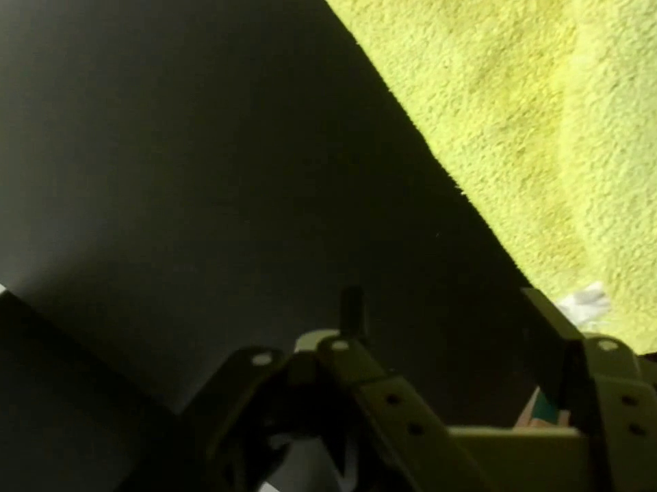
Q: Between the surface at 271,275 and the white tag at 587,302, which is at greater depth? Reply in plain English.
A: Measured from the camera, the farther of the surface at 271,275 and the white tag at 587,302 is the surface at 271,275.
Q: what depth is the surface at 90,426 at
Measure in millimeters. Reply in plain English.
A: The surface at 90,426 sits 706 millimeters from the camera.
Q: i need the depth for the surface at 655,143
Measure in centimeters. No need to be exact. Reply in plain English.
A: The distance from the camera to the surface at 655,143 is 19 centimeters.
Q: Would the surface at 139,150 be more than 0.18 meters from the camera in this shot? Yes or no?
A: Yes
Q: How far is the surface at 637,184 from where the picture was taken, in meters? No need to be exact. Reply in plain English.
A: The depth of the surface at 637,184 is 0.21 meters.
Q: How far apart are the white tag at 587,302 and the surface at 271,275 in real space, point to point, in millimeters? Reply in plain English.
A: The straight-line distance between the white tag at 587,302 and the surface at 271,275 is 245 millimeters.
